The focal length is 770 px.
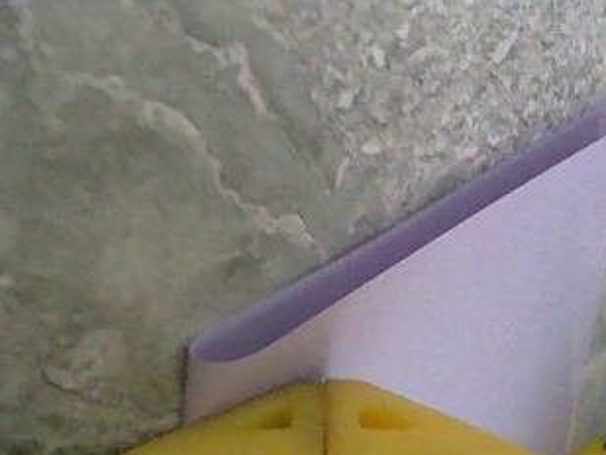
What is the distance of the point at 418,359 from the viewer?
0.367 feet

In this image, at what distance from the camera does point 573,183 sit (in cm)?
12.8

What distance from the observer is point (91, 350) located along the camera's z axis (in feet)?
0.223

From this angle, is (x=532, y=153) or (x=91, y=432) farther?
(x=532, y=153)

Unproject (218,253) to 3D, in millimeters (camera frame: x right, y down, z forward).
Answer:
(-8, 2, 75)

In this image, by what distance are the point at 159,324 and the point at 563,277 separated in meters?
0.091

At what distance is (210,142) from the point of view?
0.224ft

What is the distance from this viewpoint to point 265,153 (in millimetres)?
74

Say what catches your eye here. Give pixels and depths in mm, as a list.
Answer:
- sheet [495,291]: 122 mm

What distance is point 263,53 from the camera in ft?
0.225

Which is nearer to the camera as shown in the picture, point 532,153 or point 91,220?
point 91,220

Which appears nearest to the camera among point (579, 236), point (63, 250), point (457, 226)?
point (63, 250)

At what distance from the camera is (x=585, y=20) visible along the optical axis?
0.111 metres

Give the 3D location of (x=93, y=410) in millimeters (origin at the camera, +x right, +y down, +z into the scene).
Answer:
(-19, 16, 71)

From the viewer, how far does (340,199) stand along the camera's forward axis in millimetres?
85

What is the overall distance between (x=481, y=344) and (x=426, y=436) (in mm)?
51

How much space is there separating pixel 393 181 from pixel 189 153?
3.2 centimetres
